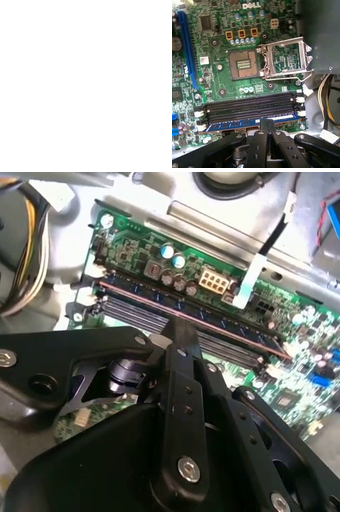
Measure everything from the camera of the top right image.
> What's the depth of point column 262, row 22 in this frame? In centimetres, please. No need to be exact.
21 centimetres
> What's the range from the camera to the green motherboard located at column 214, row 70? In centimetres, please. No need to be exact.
21 centimetres
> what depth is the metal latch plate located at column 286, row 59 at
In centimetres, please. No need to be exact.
21 centimetres
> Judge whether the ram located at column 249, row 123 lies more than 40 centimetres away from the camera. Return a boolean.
false
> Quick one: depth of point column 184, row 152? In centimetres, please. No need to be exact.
23 centimetres
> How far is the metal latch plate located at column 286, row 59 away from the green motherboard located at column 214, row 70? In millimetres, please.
110 millimetres
